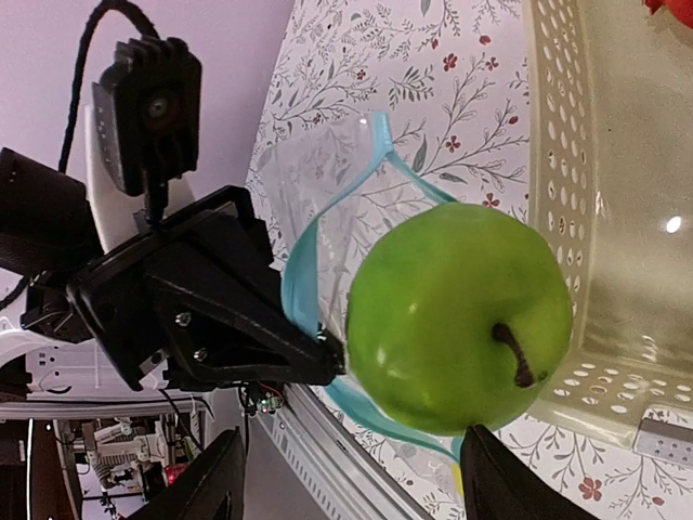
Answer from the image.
the green apple @ x=460, y=319 from gripper fingertips = 5 cm
the pale basket @ x=612, y=65 from gripper fingertips = 26 cm
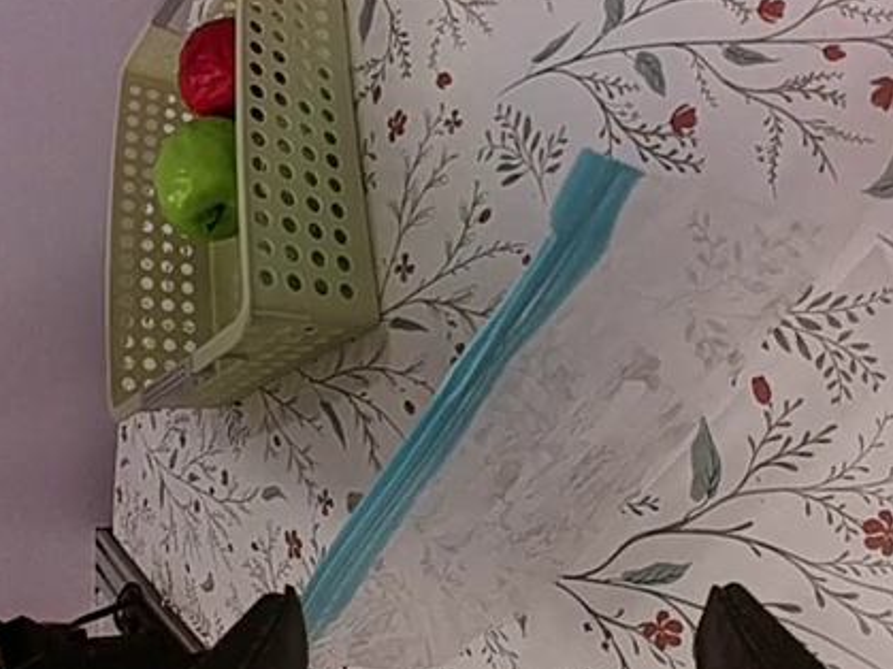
the red apple @ x=205, y=77 from gripper fingertips = 43 cm
the green apple @ x=197, y=162 from gripper fingertips = 38 cm
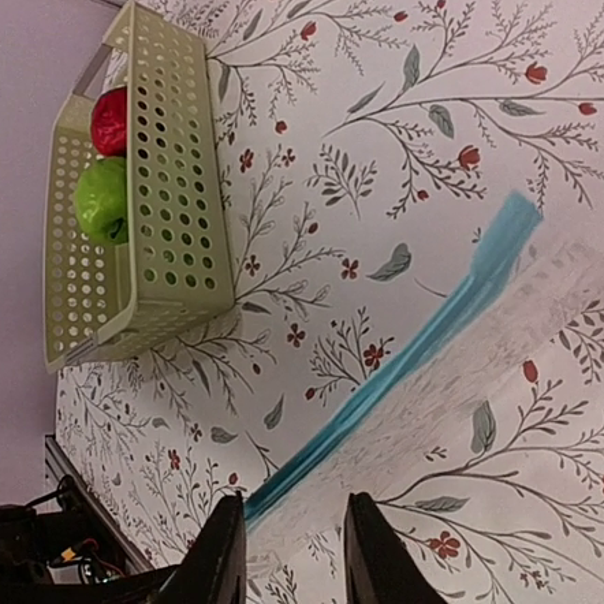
the pale green basket @ x=178, y=208 from gripper fingertips = 25 cm
the green apple @ x=101, y=190 from gripper fingertips = 34 cm
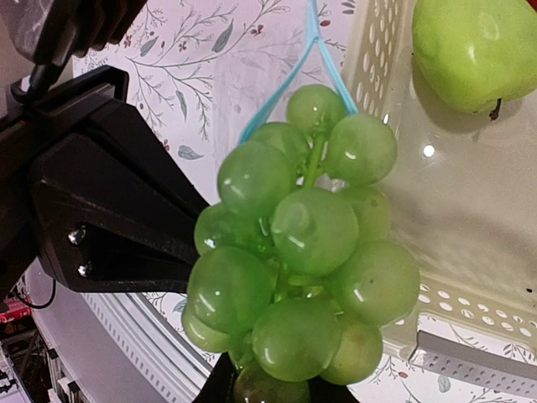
the pale basket @ x=459, y=188 from gripper fingertips = 15 cm
